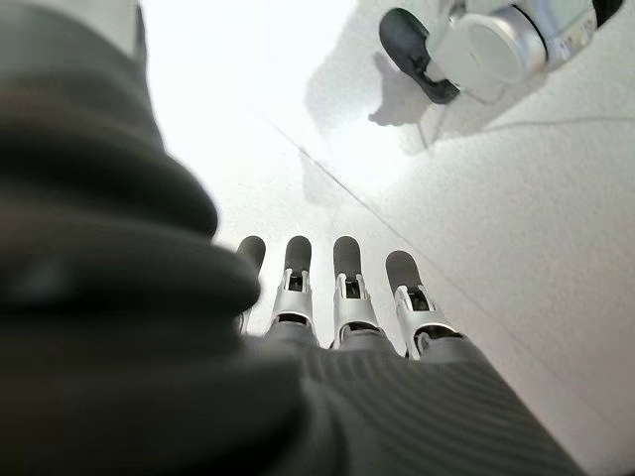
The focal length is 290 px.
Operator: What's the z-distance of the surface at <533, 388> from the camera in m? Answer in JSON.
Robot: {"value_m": 0.63}
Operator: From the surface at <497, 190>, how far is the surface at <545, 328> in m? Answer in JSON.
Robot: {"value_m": 0.30}
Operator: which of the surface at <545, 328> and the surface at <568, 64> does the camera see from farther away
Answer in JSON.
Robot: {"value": "surface at <545, 328>"}
